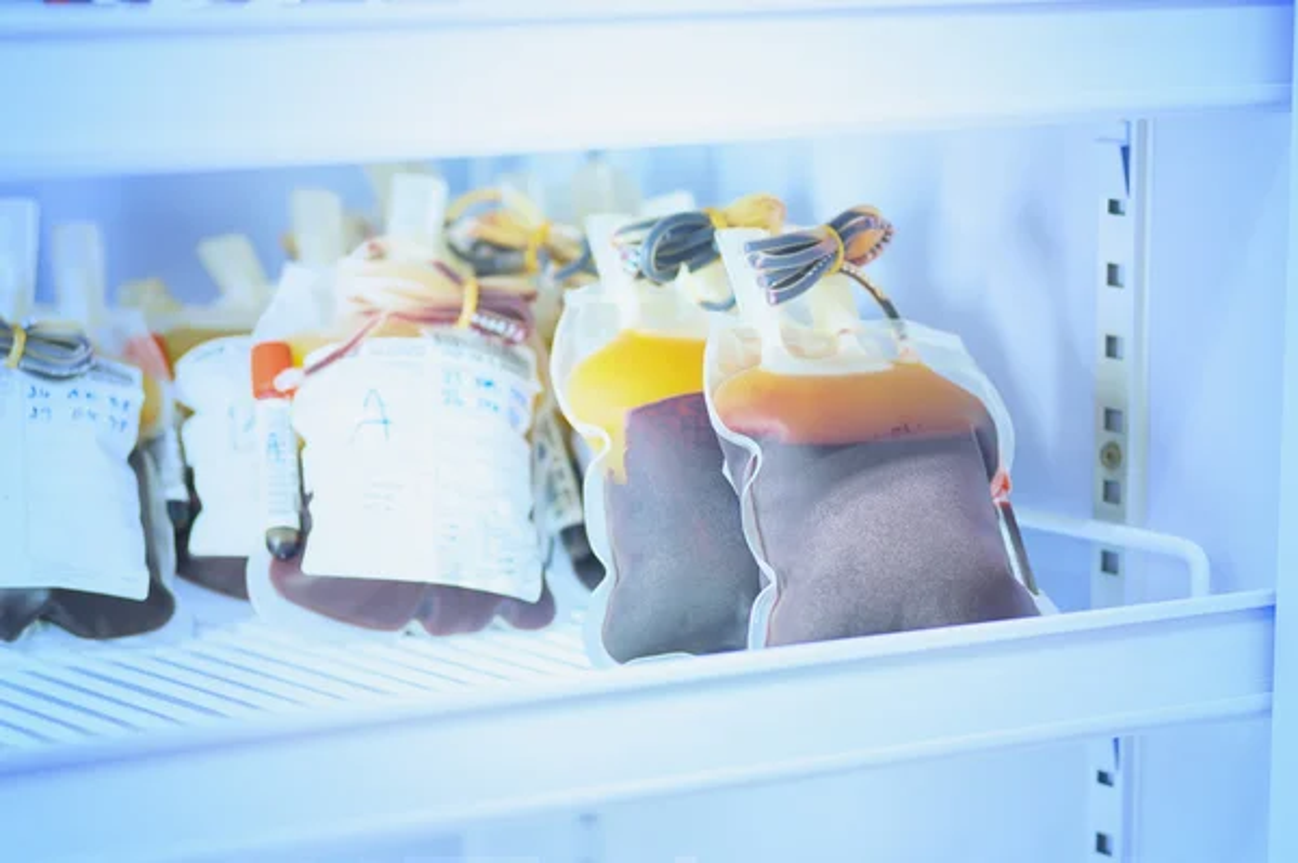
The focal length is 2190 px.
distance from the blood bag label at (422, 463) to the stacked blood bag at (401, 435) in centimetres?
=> 1.5cm
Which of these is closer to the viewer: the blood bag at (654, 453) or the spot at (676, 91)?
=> The spot at (676, 91)
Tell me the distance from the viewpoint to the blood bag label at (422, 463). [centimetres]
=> 93.6cm
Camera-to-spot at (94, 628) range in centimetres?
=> 92.9cm
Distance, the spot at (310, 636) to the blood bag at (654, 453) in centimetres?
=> 16.9cm
